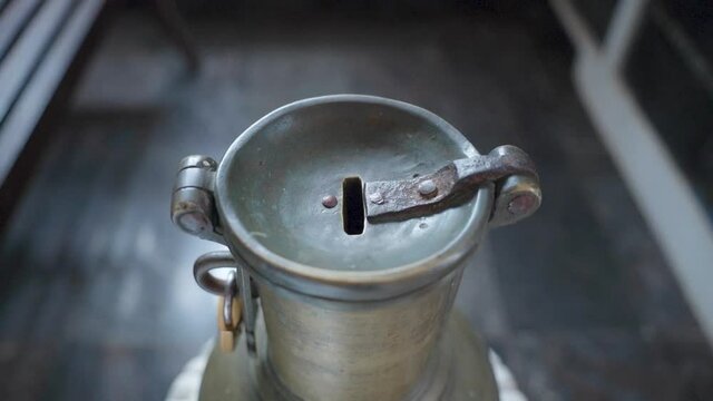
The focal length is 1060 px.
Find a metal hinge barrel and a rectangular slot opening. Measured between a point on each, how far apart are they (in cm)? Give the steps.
Metal hinge barrel: pixel (196, 198), depth: about 49.9 cm
Rectangular slot opening: pixel (353, 206), depth: about 52.6 cm
Offset across the image: about 7.4 cm
Depth offset = 52.6 - 49.9 = 2.7 cm
Straight-line distance = sqrt(offset across the image^2 + depth offset^2) = sqrt(7.4^2 + 2.7^2) = 7.9 cm
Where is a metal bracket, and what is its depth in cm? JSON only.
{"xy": [460, 189], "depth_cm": 50.7}
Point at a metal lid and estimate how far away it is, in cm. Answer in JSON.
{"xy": [335, 166], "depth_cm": 53.7}
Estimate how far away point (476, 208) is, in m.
0.500
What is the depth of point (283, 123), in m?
0.543
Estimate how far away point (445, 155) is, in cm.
53.5
